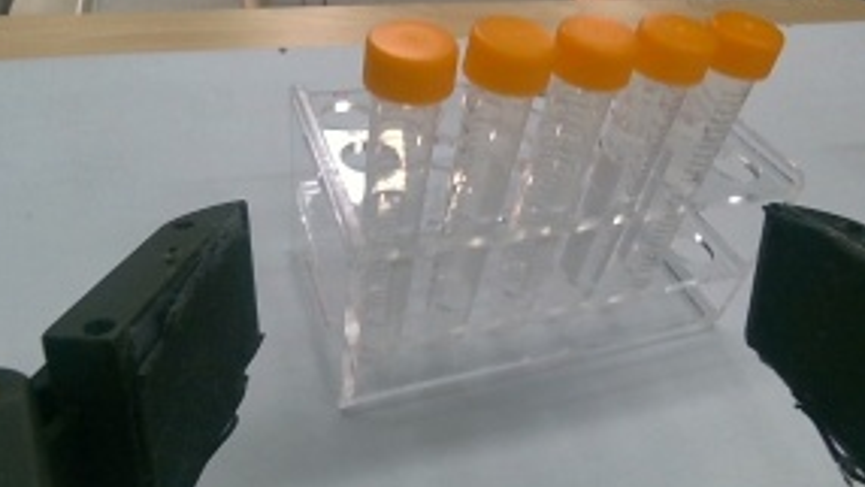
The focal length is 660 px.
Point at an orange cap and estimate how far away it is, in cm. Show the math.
Location: (409, 46)
Edge pixels: (364, 63), (455, 63)
Span in pixels = 455 - 364 = 91 px
True span ~ 2.0 cm
Distance from the camera = focal length * true span / span in pixels = 660 * 2.0 / 91 = 14.5 cm
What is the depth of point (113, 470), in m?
0.066
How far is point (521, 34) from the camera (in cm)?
15.4
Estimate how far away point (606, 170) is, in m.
0.191
